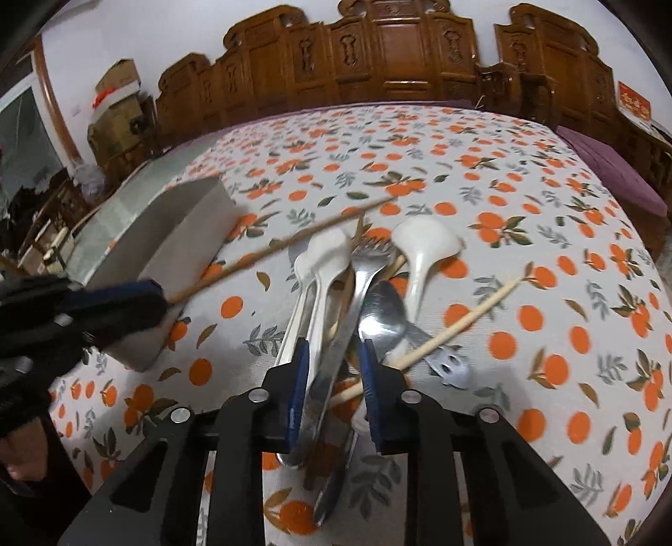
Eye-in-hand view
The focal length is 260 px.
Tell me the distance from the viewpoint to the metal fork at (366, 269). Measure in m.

Around 0.166 m

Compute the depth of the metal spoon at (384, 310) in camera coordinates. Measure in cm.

Around 15.1 cm

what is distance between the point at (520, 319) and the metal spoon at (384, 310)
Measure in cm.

Around 9.4 cm

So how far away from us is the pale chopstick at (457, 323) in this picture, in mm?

Around 144 mm

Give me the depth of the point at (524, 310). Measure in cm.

Around 14.0 cm

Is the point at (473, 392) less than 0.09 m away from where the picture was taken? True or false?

False

